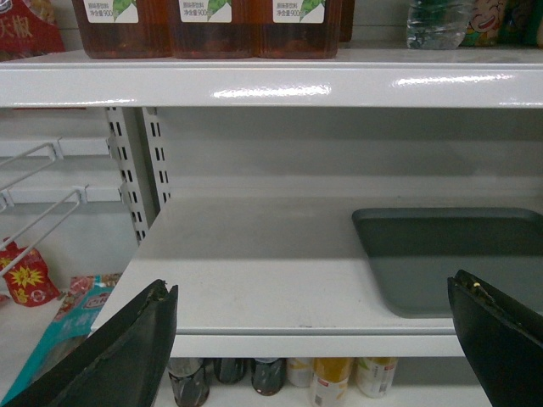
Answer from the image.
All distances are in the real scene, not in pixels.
The distance separating the point at (x=341, y=97) and the point at (x=217, y=371) is roughly 556 mm.
The point at (x=344, y=275) has a depth from the camera of 485 mm.
The depth of the point at (x=488, y=287) is 87 mm.
Measured from the camera, the point at (x=341, y=97) is 270 mm away.
The camera sees the point at (x=377, y=214) at a depth of 620 mm.
Going straight from the point at (x=344, y=275) to the point at (x=220, y=342) covers 193 mm.
